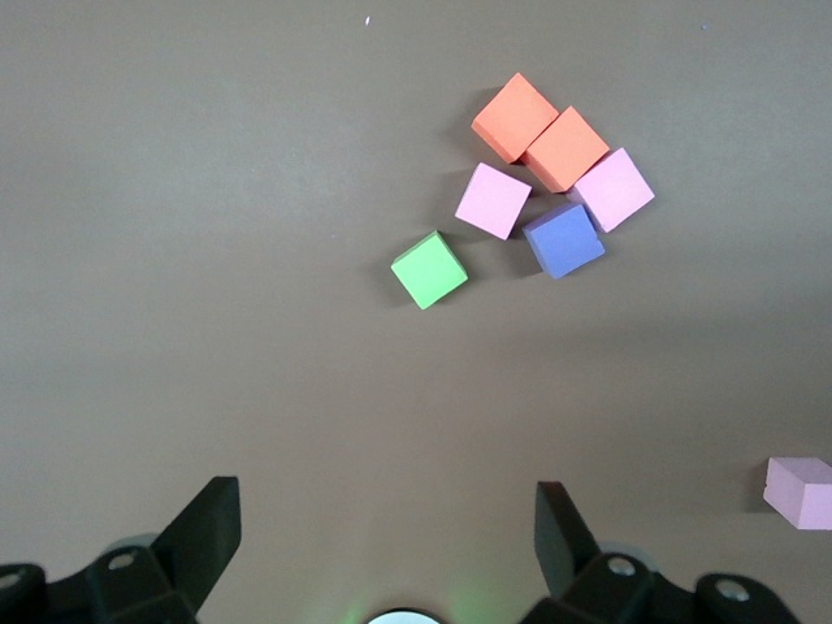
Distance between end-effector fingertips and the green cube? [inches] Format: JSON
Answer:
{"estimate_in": 15.5}
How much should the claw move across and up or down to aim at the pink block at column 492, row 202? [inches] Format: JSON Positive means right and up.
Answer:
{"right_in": 3.3, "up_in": 5.9}
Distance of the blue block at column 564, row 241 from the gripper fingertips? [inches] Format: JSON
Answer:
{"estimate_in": 16.8}
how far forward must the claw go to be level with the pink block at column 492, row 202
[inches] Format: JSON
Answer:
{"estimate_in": 14.7}
